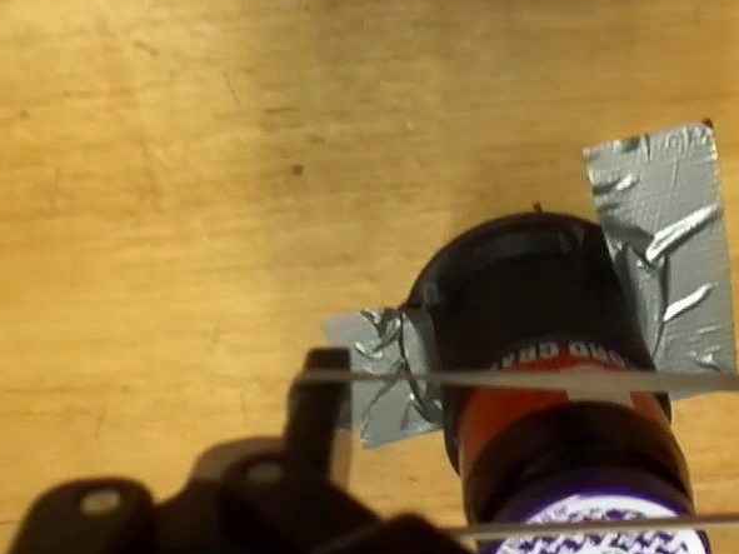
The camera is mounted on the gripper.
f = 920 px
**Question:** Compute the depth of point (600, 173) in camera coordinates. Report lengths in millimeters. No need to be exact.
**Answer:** 344 mm.

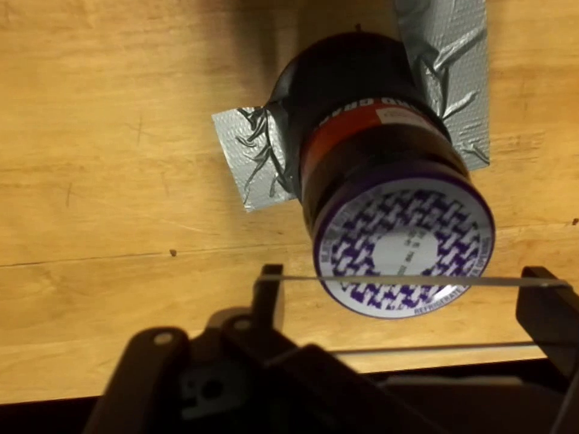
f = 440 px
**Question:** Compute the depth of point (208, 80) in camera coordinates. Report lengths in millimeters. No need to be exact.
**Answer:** 256 mm.

